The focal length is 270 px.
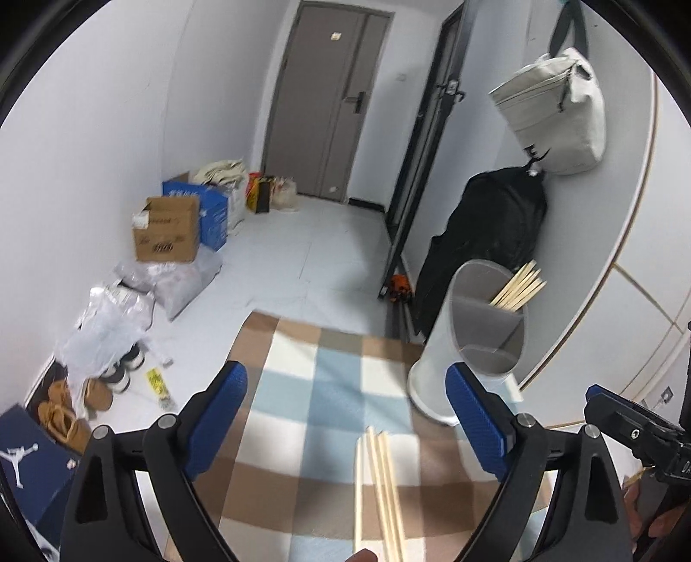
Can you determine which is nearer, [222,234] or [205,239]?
[205,239]

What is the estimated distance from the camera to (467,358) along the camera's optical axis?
0.25m

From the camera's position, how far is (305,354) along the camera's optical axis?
0.35m

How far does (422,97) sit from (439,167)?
107.4cm

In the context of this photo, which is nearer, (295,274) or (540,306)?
(540,306)

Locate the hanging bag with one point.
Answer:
(557, 108)

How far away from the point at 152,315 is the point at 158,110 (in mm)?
854

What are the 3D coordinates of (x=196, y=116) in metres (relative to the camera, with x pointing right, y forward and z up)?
(-0.779, 1.011, 0.945)

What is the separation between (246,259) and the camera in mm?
1267

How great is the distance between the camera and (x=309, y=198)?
2.34 metres

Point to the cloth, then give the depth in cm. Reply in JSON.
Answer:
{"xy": [328, 389], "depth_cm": 30.9}

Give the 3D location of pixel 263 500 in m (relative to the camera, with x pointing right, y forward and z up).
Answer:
(-0.073, 0.181, -0.186)

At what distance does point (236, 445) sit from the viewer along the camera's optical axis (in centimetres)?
22.0

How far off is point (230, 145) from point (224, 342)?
1499mm

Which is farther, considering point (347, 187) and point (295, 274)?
point (347, 187)

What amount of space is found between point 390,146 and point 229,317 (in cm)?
200.5

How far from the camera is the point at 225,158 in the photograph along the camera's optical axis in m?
1.57

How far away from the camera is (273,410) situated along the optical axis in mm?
266

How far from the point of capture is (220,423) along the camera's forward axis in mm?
81

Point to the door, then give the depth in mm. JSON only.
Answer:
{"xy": [328, 95], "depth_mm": 1847}
